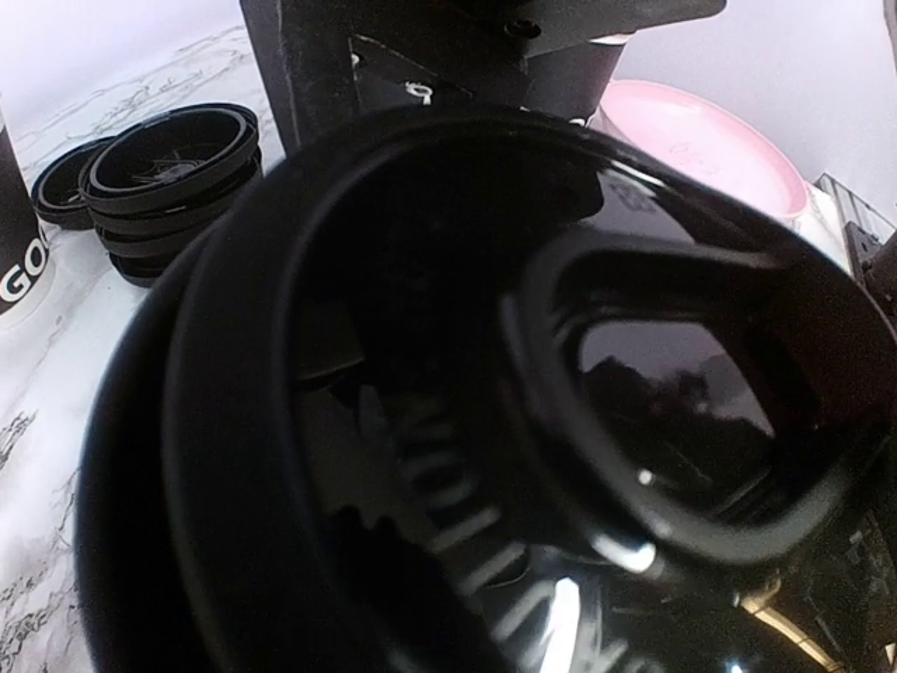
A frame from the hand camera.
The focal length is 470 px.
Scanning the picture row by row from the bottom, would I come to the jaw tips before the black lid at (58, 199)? Yes.
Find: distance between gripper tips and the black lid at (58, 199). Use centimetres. Around 32.6 centimeters.
